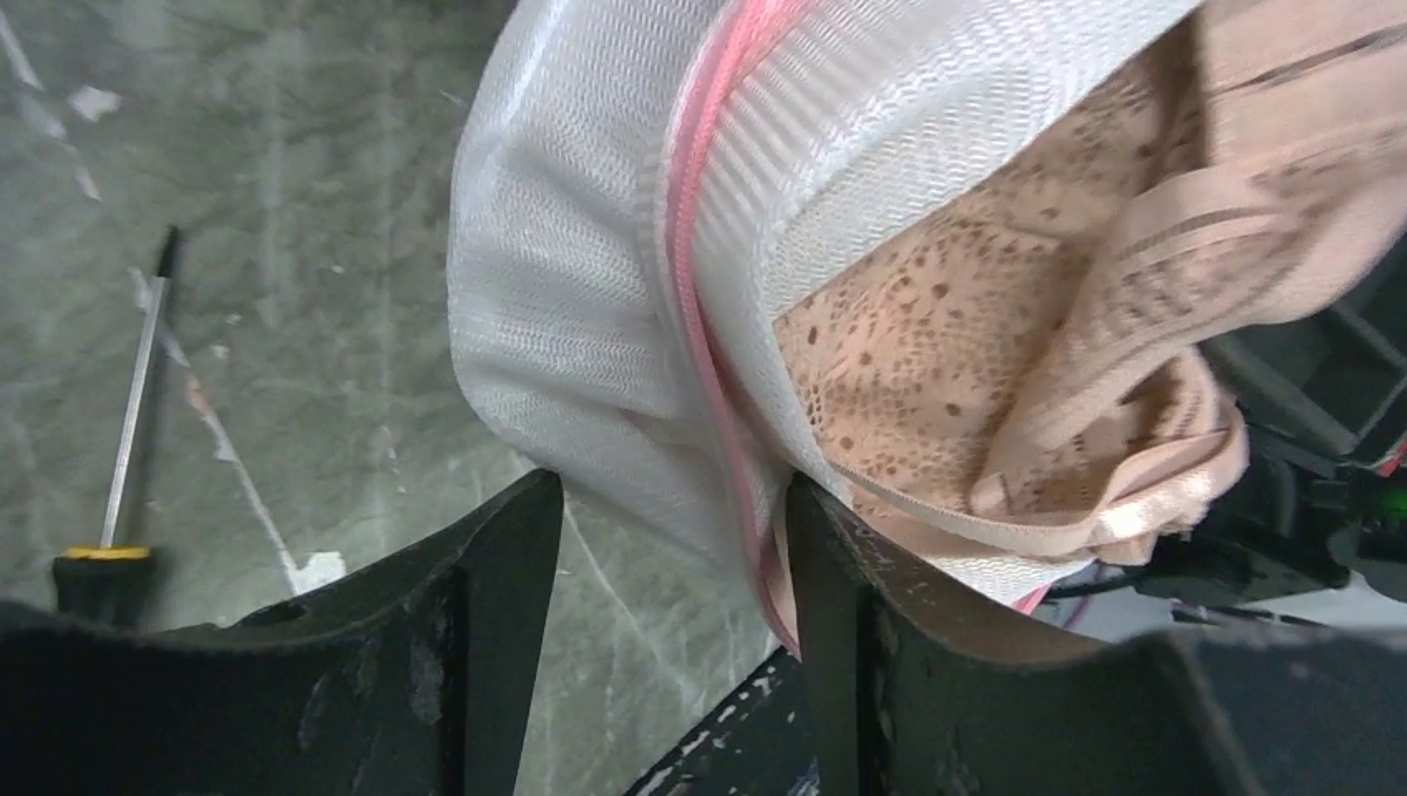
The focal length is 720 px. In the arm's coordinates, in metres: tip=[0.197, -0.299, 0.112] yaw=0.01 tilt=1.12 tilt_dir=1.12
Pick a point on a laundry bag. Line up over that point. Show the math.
Laundry bag: at (861, 232)
Going straight down, the gripper lands at: (672, 486)
Gap right in the image ≈ -0.013 m, ignoring height (the point only appears right of the landing spot because of the viewpoint)
Gap up in the image ≈ 0.039 m
Image right, in the arm's axes = (cos(yaw), sin(yaw)) = (cos(0.01), sin(0.01)) = (1.000, 0.010)
Image up, in the arm's axes = (-sin(yaw), cos(yaw)) = (-0.010, 1.000)
Move = gap right * image right + gap up * image up = -0.013 * (1.000, 0.010) + 0.039 * (-0.010, 1.000) = (-0.013, 0.039) m
Goal = tip + move = (0.197, -0.299) + (-0.013, 0.039) = (0.184, -0.260) m
Distance to move = sqrt((-0.013)^2 + 0.039^2) = 0.041 m
Lined up before the move (within 0.02 m)? 0.041 >= 0.02, so no
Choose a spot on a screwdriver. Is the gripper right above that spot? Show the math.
Screwdriver: at (105, 572)
Going straight down, the gripper lands at: (672, 486)
Gap right in the image ≈ -0.088 m
Gap up in the image ≈ -0.020 m
Image right, in the arm's axes = (cos(yaw), sin(yaw)) = (cos(0.01), sin(0.01)) = (1.000, 0.010)
Image up, in the arm's axes = (-sin(yaw), cos(yaw)) = (-0.010, 1.000)
Move = gap right * image right + gap up * image up = -0.088 * (1.000, 0.010) + (-0.020) * (-0.010, 1.000) = (-0.088, -0.021) m
Goal = tip + move = (0.197, -0.299) + (-0.088, -0.021) = (0.109, -0.320) m
Distance to move = sqrt((-0.088)^2 + (-0.021)^2) = 0.090 m
Lined up (within 0.02 m)? 0.090 >= 0.02, so no
